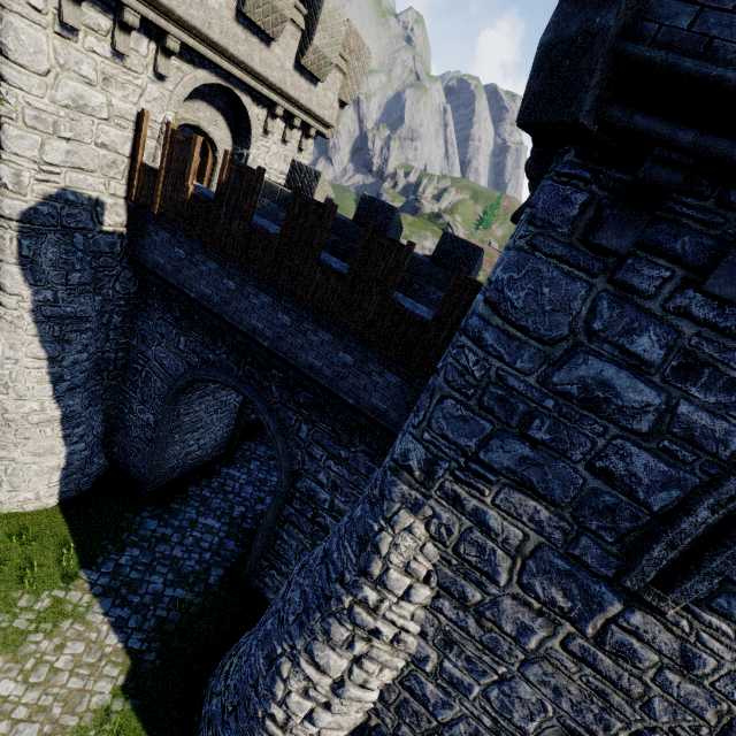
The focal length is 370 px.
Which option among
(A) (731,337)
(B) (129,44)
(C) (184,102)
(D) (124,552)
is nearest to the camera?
(A) (731,337)

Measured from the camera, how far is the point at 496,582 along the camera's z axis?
4965 millimetres

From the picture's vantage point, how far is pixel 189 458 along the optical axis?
1502cm

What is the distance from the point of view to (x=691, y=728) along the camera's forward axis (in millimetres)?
4293

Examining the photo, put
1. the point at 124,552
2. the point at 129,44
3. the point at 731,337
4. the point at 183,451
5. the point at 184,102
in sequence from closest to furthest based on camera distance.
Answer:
the point at 731,337, the point at 129,44, the point at 184,102, the point at 124,552, the point at 183,451

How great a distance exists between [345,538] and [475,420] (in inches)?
122

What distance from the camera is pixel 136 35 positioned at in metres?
8.43

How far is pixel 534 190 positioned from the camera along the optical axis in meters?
4.59

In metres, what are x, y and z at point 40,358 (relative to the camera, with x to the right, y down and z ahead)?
(-8.96, -0.27, 10.08)

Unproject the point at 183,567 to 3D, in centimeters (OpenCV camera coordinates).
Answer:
(-611, 660, 1218)

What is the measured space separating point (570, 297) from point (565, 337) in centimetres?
43

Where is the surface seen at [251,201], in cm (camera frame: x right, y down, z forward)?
(-264, -375, 831)

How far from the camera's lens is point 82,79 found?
8.06 meters

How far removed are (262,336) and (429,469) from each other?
600cm

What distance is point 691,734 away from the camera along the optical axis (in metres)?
4.30

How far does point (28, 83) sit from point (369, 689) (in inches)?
517

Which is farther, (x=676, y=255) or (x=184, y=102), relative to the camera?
(x=184, y=102)

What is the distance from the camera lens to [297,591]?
6707 mm

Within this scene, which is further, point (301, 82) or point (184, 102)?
point (301, 82)

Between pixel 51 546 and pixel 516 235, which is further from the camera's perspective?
pixel 51 546

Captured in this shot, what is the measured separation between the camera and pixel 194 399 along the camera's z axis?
13.3 meters

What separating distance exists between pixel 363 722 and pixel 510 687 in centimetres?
320

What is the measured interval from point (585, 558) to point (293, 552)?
9100mm
